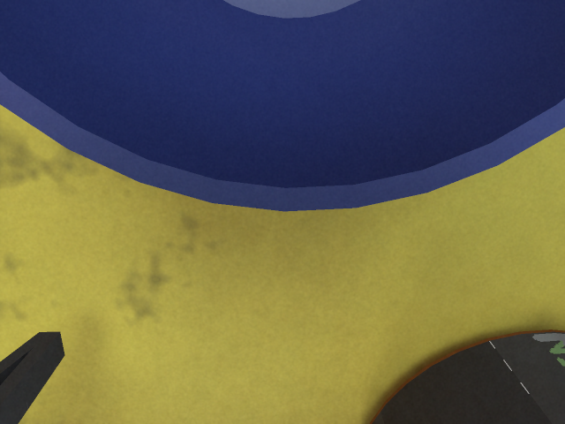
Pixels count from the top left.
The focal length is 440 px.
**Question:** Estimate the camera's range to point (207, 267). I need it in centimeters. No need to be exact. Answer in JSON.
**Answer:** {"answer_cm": 10}

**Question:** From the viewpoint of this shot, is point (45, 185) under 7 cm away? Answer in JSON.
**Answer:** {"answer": false}

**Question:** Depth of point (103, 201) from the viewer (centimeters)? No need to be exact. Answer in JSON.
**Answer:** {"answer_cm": 9}

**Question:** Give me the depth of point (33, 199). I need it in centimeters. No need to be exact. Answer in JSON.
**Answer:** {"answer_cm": 9}

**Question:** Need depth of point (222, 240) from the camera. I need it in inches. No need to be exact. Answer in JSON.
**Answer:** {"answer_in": 4}

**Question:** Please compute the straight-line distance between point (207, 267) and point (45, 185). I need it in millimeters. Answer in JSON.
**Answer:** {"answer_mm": 38}

